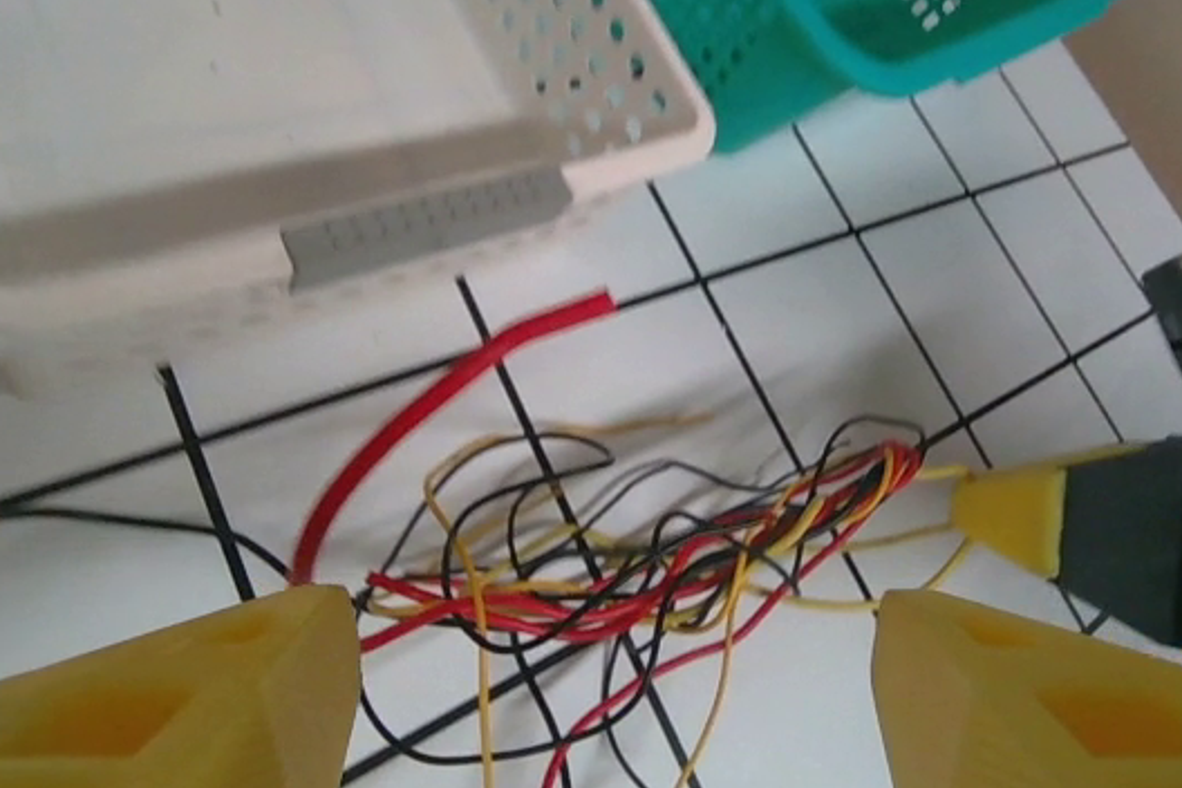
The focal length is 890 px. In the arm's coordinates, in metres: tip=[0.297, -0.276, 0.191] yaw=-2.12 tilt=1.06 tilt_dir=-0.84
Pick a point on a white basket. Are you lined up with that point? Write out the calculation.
White basket: at (256, 41)
Spot straight below the gripper: (303, 745)
Gap right in the picture ~ -0.056 m
Gap up in the picture ~ 0.222 m
Picture right, in the arm's axes = (cos(yaw), sin(yaw)) = (cos(-2.12), sin(-2.12)) = (-0.522, -0.853)
Picture up, in the arm's axes = (-sin(yaw), cos(yaw)) = (0.853, -0.522)
Move = gap right * picture right + gap up * picture up = -0.056 * (-0.522, -0.853) + 0.222 * (0.853, -0.522) = (0.219, -0.068) m
Target = tip + move = (0.297, -0.276) + (0.219, -0.068) = (0.516, -0.344) m
Length of the move = sqrt(0.219**2 + (-0.068)**2) = 0.229 m
Lined up (within 0.02 m)? 0.229 >= 0.02, so no
